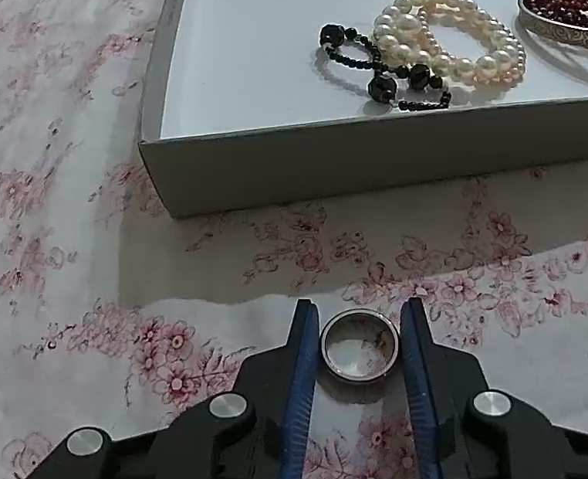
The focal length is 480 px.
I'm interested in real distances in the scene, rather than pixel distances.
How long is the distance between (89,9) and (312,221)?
223mm

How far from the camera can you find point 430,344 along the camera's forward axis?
9.6 cm

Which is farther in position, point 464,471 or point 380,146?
point 380,146

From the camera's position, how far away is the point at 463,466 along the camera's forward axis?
6.6 centimetres

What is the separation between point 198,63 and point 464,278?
0.150m

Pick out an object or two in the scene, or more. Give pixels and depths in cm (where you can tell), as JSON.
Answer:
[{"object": "grey tray", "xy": [470, 150], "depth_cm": 14.2}, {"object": "silver ring", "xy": [359, 347]}, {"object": "black bead bracelet", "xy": [385, 69]}]

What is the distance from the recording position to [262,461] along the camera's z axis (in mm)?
70

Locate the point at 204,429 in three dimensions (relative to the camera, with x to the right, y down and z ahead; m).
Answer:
(-0.015, 0.031, 0.073)

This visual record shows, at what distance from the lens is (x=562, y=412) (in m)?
0.108

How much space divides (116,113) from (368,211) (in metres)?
0.119

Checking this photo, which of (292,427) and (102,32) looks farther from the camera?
(102,32)

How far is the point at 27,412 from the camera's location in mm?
121

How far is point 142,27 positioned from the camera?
235mm

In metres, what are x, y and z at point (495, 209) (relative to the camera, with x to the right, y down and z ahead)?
(0.066, -0.009, 0.148)

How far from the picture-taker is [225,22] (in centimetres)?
22.6

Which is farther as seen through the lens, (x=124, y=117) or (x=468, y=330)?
(x=124, y=117)

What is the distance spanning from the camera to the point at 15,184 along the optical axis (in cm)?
17.5

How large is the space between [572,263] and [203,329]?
11.6cm
